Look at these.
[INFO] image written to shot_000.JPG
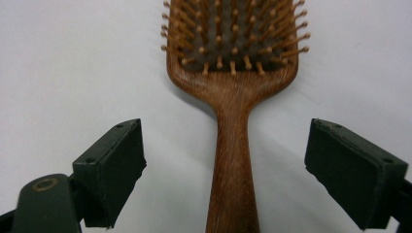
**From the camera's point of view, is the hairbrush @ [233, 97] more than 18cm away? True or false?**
False

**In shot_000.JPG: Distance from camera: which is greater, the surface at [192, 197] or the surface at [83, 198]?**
The surface at [192, 197]

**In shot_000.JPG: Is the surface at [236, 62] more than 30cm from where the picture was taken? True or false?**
False

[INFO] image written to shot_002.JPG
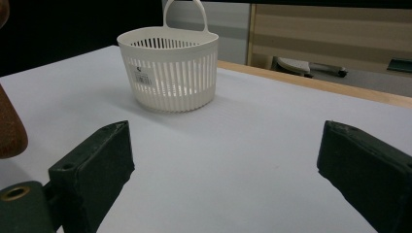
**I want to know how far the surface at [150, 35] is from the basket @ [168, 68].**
13.9cm

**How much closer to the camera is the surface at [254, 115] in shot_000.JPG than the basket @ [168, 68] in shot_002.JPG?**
14.7cm

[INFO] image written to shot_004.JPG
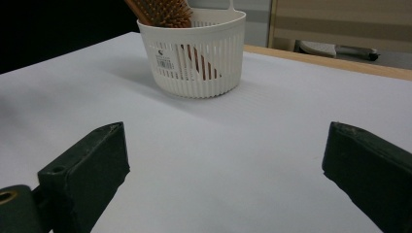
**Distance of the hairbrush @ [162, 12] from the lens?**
30.1cm

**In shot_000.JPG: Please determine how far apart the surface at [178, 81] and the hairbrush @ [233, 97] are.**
3.4cm

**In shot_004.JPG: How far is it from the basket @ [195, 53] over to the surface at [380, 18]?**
127.8cm

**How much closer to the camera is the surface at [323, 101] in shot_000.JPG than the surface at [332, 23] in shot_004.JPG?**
106.6cm

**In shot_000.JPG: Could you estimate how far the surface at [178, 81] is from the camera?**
12.7cm

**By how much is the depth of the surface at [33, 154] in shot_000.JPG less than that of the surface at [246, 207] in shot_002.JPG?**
5.8cm

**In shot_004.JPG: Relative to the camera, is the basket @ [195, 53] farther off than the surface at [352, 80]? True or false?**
False

